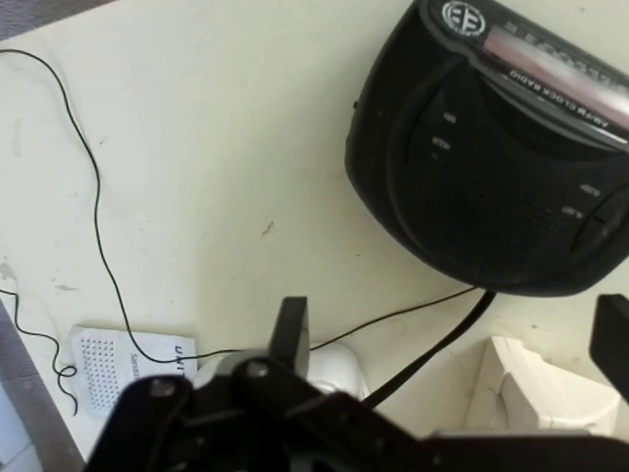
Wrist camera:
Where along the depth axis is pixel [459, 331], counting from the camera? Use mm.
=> ~259 millimeters
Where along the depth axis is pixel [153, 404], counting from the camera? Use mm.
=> ~104 millimeters
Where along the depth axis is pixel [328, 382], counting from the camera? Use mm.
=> ~265 millimeters
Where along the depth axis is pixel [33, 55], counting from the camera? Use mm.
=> ~280 millimeters
